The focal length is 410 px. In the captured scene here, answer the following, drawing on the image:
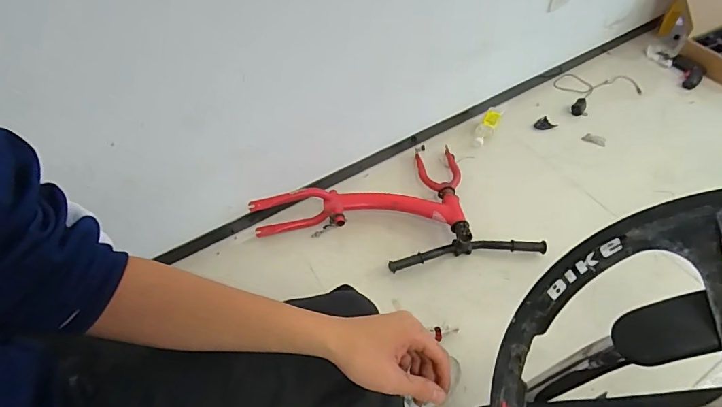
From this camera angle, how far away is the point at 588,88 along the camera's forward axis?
148.5cm

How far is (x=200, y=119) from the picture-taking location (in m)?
0.991

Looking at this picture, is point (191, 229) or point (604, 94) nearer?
point (191, 229)

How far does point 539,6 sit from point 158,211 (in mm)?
1250

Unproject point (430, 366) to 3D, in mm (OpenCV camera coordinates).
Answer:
(70, 166, 419)

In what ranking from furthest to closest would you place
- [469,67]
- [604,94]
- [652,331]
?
[604,94] → [469,67] → [652,331]

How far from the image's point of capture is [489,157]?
4.340 feet

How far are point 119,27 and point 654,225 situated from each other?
1003 millimetres

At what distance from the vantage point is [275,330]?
0.383 m

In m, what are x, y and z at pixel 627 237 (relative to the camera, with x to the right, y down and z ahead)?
(0.219, 0.028, 0.337)

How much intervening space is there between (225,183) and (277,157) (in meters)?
0.157

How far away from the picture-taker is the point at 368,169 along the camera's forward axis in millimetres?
1321

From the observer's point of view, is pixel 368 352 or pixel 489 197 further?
pixel 489 197

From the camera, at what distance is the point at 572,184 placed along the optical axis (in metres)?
1.278

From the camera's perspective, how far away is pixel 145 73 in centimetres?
93.2

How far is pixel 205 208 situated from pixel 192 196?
0.046 metres

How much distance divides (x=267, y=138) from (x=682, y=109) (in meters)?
1.411

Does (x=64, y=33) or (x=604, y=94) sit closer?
(x=64, y=33)

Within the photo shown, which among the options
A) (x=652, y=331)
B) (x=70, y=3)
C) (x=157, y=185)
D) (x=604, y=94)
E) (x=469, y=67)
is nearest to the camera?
(x=652, y=331)

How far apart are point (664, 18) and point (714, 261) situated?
1855 mm

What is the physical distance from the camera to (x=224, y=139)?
39.95 inches

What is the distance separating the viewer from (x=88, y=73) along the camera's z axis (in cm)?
93.5

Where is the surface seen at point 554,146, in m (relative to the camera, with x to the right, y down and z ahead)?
(0.637, -0.187, 1.352)
